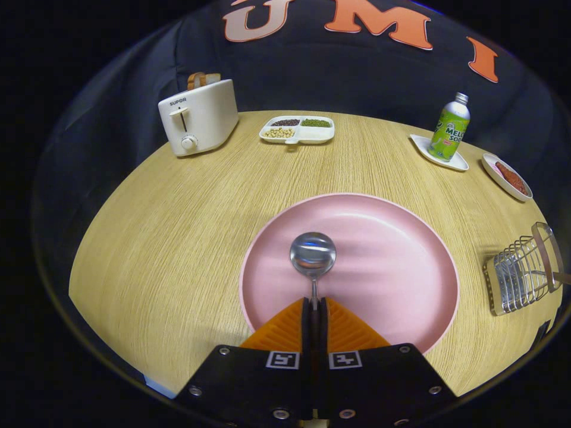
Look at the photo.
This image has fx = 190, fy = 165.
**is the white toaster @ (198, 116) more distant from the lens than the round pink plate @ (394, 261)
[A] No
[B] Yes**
B

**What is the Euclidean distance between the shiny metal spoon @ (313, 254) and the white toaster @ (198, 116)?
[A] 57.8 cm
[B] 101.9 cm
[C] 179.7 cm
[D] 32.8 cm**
D

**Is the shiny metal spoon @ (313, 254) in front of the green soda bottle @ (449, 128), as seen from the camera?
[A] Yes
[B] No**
A

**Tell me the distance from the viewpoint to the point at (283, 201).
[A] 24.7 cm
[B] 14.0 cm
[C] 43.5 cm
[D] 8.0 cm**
A

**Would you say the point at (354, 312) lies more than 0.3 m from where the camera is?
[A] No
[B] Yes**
A

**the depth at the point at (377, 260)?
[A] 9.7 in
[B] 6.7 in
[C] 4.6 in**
B

